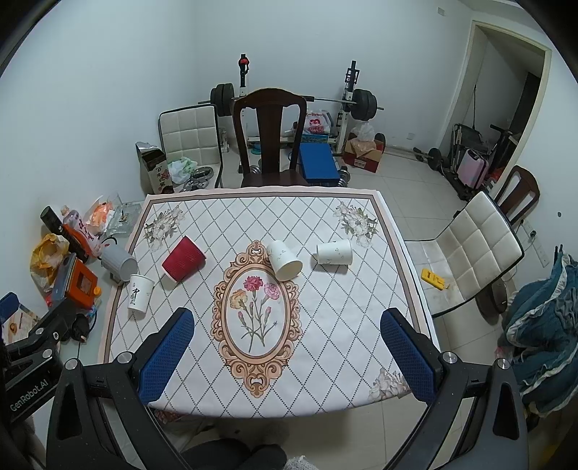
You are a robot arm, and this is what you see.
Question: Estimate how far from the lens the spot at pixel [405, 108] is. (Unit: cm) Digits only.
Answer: 204.8

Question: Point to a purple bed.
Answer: Not visible

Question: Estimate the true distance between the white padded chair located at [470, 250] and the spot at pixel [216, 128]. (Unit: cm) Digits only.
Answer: 164.5

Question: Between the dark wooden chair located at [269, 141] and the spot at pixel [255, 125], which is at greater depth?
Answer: spot at pixel [255, 125]

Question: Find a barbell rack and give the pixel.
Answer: [347, 101]

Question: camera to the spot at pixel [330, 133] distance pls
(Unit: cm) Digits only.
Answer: 217.3

